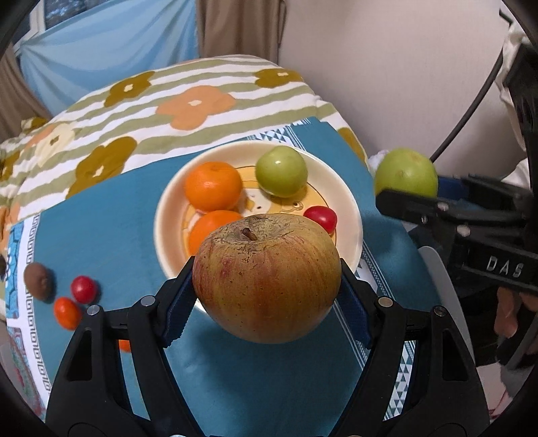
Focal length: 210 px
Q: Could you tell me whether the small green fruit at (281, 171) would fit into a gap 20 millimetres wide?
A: nope
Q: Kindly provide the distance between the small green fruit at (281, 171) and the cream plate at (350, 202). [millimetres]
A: 75 millimetres
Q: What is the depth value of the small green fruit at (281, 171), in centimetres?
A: 19.7 centimetres
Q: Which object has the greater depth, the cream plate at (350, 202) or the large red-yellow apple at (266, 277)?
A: the cream plate
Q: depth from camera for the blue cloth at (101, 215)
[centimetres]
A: 20.2 centimetres
